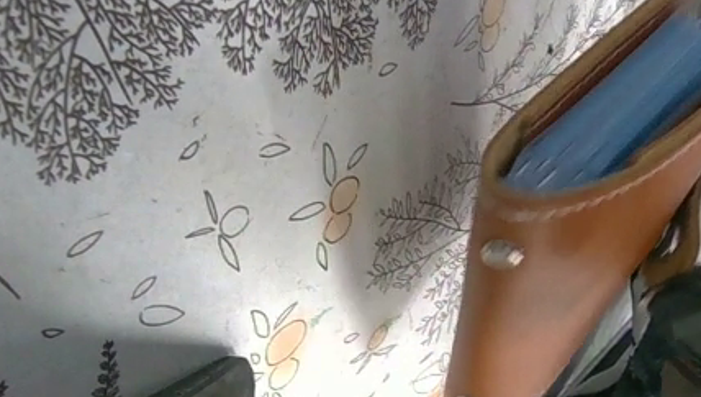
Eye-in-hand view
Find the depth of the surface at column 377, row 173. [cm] approx. 16.5 centimetres
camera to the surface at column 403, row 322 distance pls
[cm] approx. 21.1 centimetres
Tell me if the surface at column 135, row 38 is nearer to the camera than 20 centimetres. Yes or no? yes
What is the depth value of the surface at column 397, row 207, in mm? approx. 179 millimetres
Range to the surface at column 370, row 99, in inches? approx. 6.0 inches
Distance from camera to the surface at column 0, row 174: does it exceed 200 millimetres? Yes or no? no
